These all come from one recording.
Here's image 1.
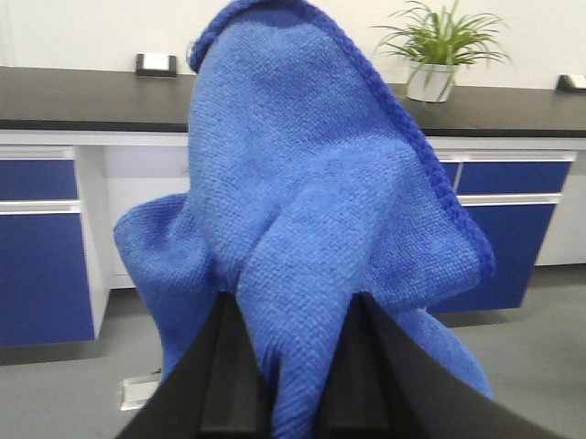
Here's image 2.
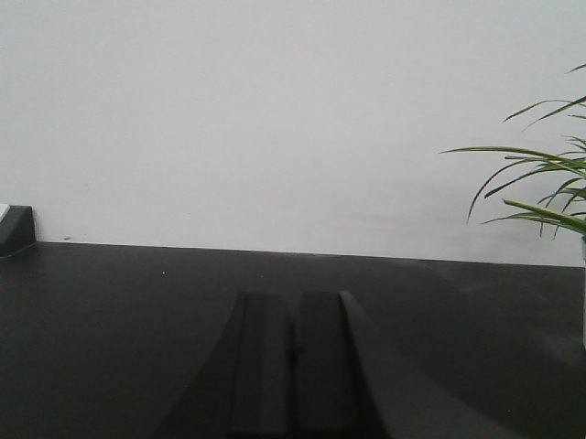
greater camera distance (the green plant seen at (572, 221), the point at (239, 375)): the green plant seen at (572, 221)
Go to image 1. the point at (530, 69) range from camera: 2.1 m
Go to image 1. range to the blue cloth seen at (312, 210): 0.1 m
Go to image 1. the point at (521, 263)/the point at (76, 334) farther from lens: the point at (521, 263)
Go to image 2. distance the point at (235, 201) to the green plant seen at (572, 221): 0.5 m
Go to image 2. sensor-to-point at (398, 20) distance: 0.7 m
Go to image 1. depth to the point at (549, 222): 1.6 m
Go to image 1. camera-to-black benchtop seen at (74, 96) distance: 1.3 m
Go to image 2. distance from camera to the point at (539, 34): 0.8 m
